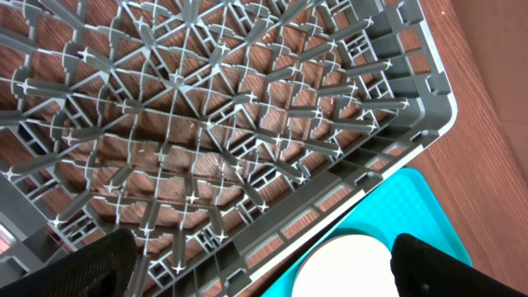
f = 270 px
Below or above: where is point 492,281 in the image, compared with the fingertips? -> below
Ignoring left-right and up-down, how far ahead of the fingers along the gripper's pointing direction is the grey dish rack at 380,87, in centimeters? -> ~32.4 centimeters
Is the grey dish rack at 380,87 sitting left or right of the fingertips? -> right
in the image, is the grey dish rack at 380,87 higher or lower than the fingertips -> higher
